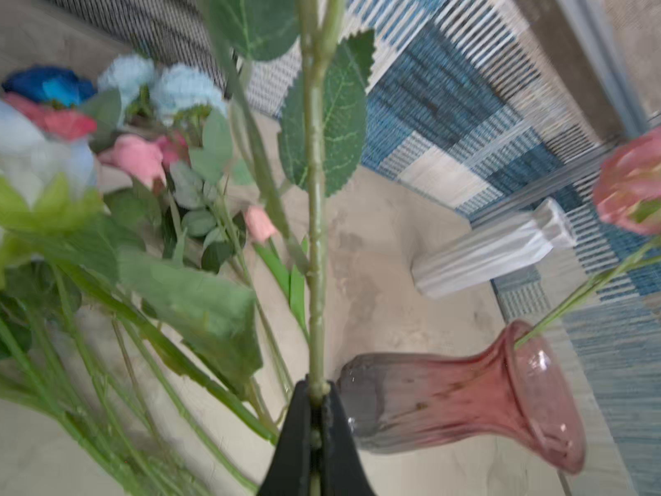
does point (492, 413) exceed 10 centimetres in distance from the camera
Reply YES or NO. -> YES.
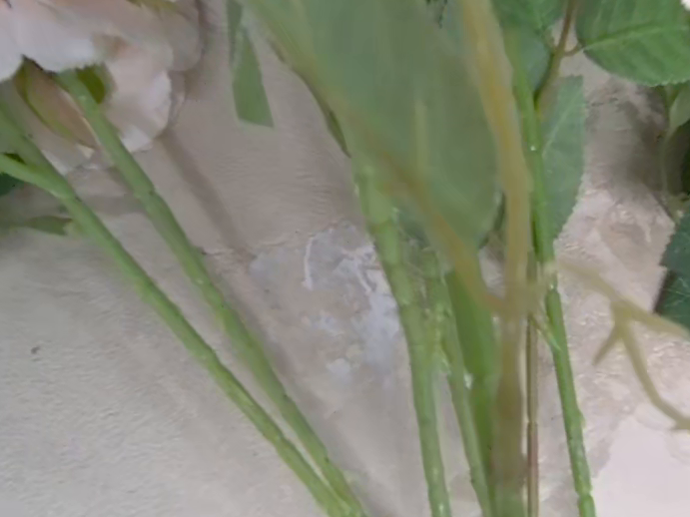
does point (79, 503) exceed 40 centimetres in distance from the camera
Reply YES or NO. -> NO.
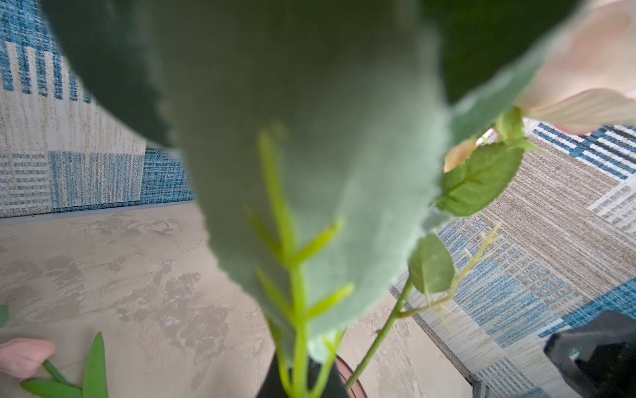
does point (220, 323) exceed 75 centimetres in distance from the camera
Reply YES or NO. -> NO.
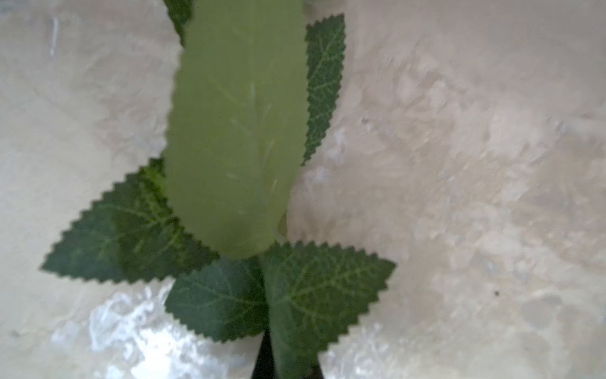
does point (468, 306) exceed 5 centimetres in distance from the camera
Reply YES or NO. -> YES.
